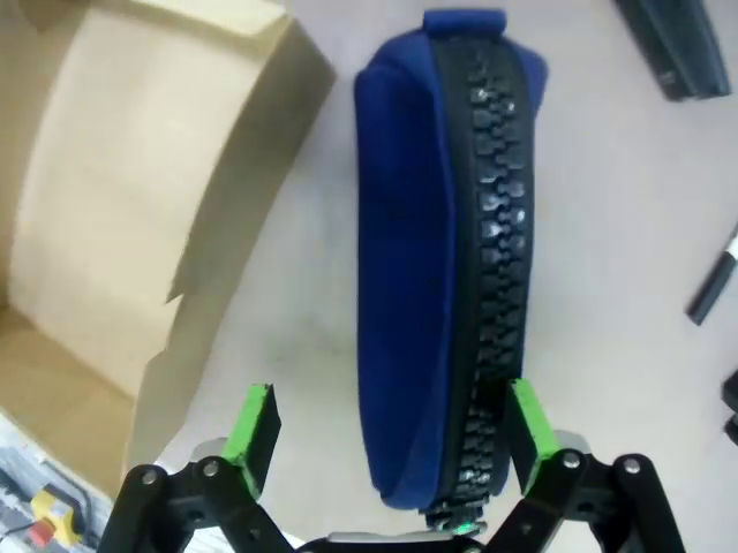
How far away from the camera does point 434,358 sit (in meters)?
0.14

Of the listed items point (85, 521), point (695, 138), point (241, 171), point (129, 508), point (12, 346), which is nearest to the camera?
point (129, 508)

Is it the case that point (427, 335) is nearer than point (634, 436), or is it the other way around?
point (427, 335)

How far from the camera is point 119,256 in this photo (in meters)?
0.22

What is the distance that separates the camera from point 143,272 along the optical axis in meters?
0.22

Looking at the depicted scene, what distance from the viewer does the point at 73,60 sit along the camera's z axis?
189mm

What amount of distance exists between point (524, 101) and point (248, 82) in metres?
0.14

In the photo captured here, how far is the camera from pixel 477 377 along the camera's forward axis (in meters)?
0.14

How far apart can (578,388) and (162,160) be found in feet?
0.91

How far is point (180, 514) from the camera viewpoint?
0.09m

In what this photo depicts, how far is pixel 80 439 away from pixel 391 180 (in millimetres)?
214

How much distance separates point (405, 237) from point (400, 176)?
23 mm

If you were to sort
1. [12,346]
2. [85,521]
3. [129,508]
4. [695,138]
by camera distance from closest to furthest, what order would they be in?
[129,508] < [695,138] < [12,346] < [85,521]

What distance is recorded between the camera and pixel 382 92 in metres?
0.15

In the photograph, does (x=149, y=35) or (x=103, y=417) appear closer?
(x=149, y=35)

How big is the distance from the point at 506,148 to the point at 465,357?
70mm

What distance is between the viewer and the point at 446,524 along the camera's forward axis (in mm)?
160

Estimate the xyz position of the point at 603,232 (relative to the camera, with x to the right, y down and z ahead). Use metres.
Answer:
(0.128, -0.028, 0.201)

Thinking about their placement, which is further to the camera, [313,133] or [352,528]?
[352,528]

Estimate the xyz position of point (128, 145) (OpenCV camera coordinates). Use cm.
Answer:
(-13.9, -8.0, 20.3)

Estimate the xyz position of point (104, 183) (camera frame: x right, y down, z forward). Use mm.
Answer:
(-159, -60, 209)

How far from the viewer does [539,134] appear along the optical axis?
0.627ft

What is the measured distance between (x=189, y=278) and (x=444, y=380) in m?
0.10
